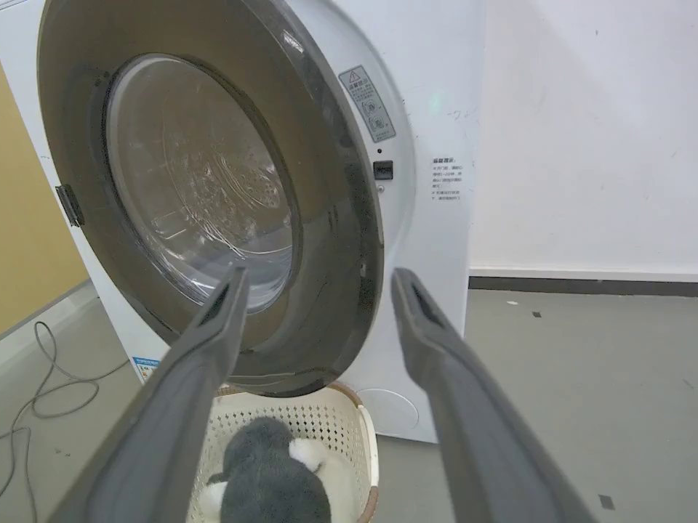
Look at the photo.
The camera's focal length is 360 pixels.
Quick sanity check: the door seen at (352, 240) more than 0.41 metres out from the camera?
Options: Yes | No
No
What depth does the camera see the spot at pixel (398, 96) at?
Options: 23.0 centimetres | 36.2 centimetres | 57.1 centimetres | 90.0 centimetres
36.2 centimetres
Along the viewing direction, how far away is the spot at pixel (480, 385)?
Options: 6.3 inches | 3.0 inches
3.0 inches
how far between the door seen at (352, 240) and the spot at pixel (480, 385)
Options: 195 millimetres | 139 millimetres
195 millimetres
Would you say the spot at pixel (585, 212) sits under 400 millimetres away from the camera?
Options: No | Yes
No
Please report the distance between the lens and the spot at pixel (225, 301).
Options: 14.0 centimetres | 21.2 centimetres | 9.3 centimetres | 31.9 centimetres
9.3 centimetres
